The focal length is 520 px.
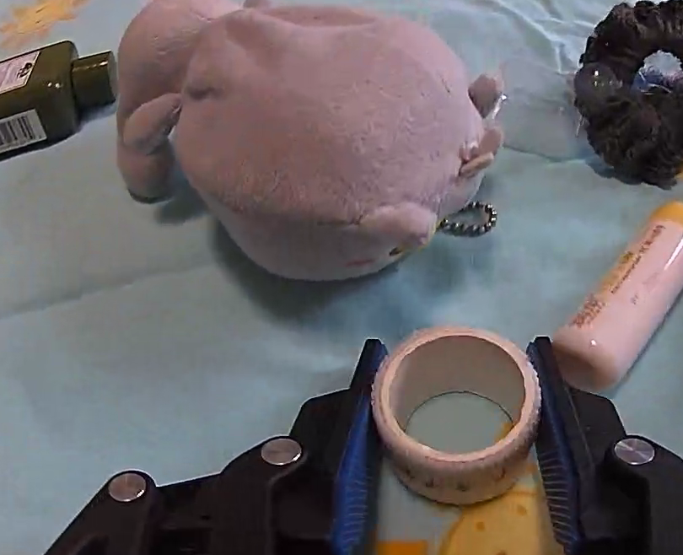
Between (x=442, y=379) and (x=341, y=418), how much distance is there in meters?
0.034

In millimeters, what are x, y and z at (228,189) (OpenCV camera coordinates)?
(-25, -18, 111)

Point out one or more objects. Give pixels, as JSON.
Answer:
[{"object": "white cardboard tape ring", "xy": [457, 412]}]

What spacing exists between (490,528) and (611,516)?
0.043 meters

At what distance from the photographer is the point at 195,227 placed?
0.497 ft

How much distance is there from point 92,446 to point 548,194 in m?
0.149

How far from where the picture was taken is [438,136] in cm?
11.0

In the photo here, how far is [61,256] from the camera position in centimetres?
14.7

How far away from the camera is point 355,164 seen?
0.104 metres

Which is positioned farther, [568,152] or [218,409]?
[568,152]

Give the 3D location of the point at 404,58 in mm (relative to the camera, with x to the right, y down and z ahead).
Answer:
(13, -49, 109)

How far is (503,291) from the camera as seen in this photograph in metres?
0.134

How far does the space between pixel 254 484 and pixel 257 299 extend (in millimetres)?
68

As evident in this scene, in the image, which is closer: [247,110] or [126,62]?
[247,110]

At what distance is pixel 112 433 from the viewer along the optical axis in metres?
0.116

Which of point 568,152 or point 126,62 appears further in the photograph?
point 568,152

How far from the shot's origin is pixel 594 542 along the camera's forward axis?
2.36 inches

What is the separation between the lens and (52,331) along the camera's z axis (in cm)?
13.2
